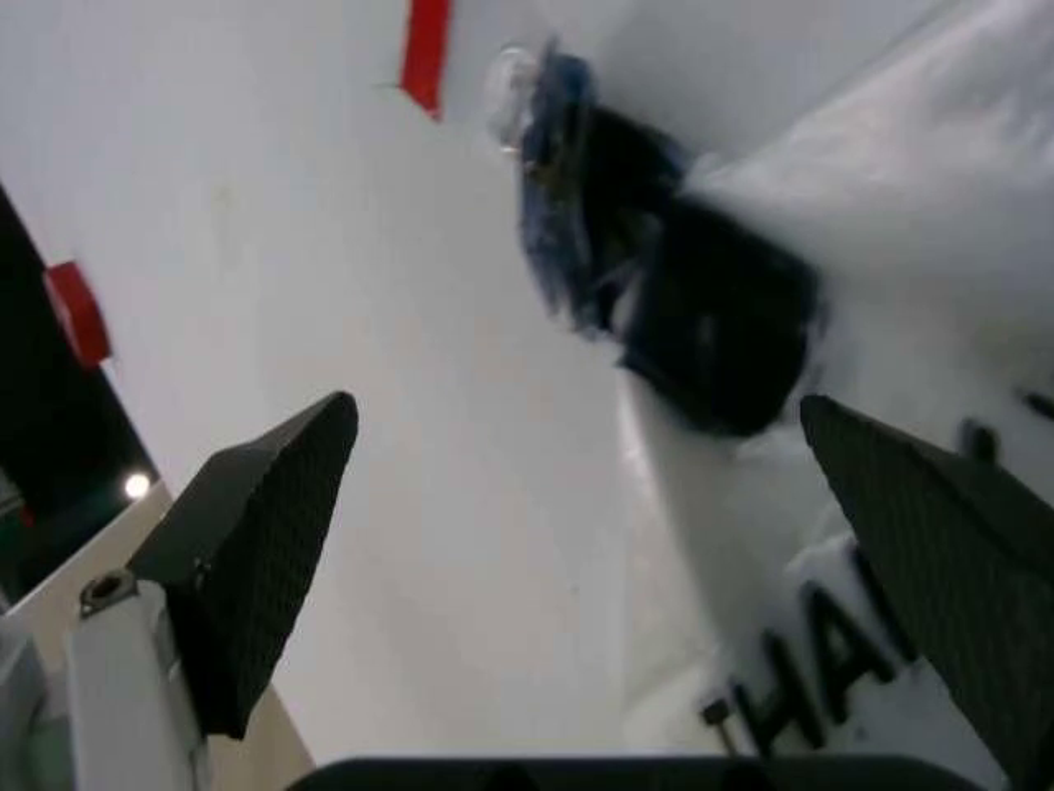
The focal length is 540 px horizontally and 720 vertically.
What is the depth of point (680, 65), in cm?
14.4
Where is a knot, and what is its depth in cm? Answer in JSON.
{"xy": [708, 315], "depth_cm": 14.3}
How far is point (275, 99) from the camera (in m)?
0.288
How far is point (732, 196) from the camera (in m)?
0.133
